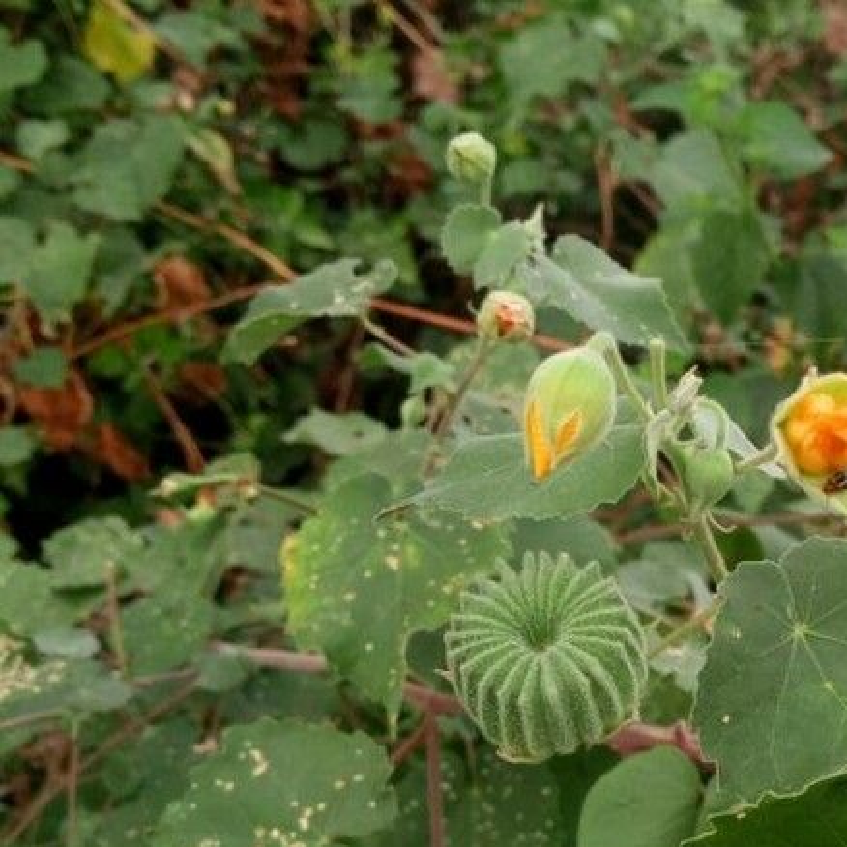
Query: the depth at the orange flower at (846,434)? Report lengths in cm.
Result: About 19.5 cm
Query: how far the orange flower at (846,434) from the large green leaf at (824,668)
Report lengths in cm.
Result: About 2.5 cm
